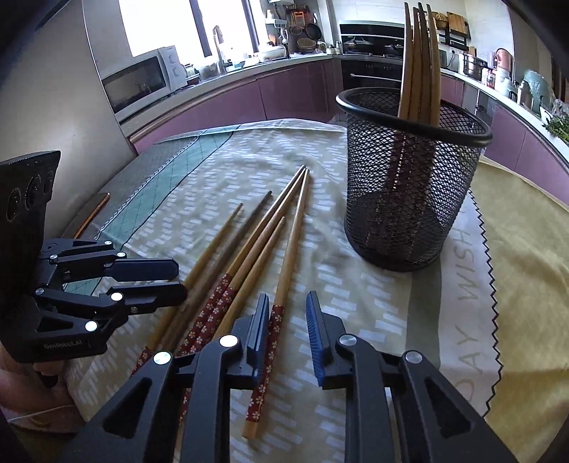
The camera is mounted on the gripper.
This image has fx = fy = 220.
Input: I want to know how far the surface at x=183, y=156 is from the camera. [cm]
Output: Roughly 31.6cm.
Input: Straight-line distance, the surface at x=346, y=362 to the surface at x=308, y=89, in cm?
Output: Roughly 185.0cm.
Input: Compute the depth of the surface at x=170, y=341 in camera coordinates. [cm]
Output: Roughly 12.2cm.
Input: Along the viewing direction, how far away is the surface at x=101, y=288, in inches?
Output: Roughly 6.5in.
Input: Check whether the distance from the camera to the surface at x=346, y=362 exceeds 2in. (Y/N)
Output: Y.
